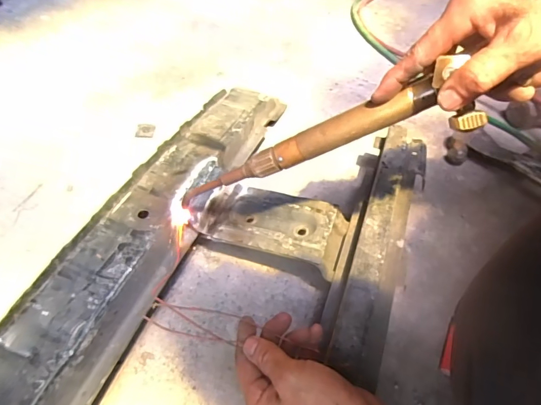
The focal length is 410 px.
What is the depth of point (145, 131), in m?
0.736
